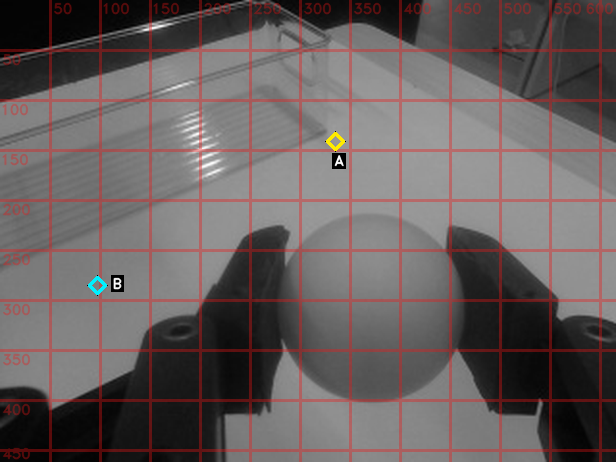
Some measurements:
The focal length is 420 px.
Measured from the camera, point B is 0.24 m away.
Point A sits 0.32 m from the camera.
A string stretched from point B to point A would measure 0.19 m.
